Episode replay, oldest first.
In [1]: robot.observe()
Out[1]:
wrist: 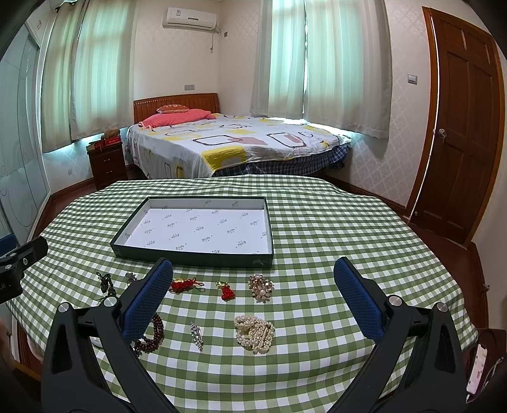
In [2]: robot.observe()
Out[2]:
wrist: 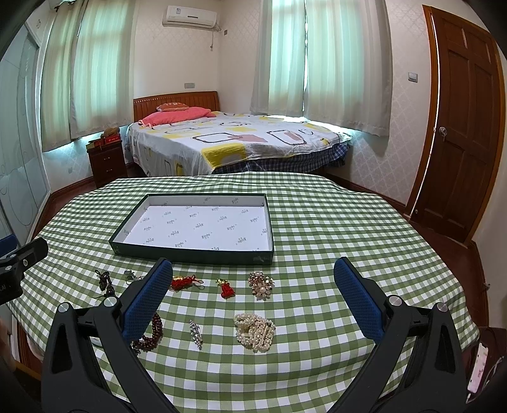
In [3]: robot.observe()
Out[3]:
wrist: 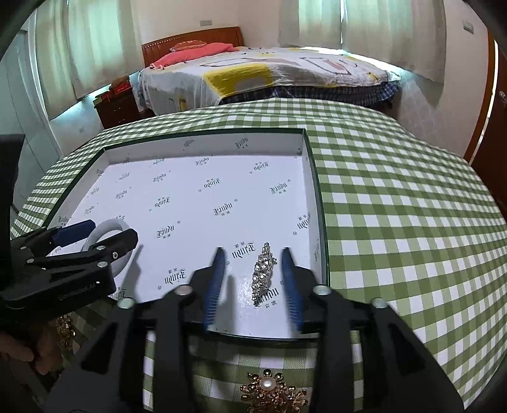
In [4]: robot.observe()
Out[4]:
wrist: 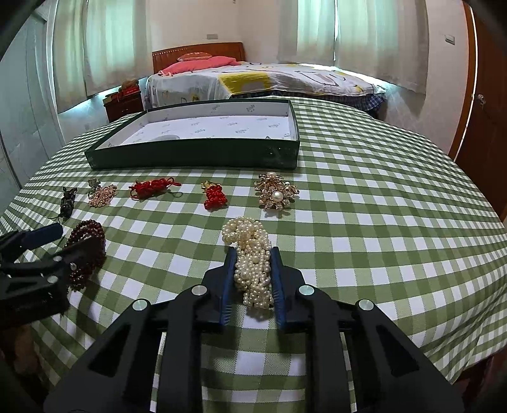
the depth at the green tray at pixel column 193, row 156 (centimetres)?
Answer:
I'd say 21 centimetres.
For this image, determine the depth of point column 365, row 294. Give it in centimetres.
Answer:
I'd say 10 centimetres.
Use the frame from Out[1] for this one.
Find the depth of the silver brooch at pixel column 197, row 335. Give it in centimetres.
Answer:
I'd estimate 22 centimetres.
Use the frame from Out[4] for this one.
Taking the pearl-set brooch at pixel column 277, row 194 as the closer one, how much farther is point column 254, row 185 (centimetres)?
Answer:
Looks like 4 centimetres.
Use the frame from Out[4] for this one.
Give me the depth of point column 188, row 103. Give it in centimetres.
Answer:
Depth: 36 centimetres.
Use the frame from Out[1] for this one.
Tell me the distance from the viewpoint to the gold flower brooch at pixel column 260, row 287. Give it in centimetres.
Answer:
29 centimetres, roughly.
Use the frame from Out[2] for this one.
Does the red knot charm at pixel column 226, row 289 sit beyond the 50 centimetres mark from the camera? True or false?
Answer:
False.
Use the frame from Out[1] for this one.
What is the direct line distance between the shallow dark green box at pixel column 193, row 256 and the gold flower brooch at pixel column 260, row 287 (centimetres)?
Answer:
13 centimetres
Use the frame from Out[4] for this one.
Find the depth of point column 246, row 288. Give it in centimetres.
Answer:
I'd say 10 centimetres.
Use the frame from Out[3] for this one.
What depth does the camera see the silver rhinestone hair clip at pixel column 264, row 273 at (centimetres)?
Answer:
Maybe 13 centimetres.
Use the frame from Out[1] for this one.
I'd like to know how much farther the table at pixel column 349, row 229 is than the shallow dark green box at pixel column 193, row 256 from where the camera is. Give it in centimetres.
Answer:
Estimated 12 centimetres.
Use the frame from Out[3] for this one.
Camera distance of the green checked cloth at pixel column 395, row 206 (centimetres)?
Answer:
Around 17 centimetres.
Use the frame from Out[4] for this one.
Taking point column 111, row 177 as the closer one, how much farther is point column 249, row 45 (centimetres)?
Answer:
Point column 249, row 45 is 196 centimetres farther back.
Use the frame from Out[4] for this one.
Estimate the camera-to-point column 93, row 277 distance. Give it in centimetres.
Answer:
11 centimetres, roughly.
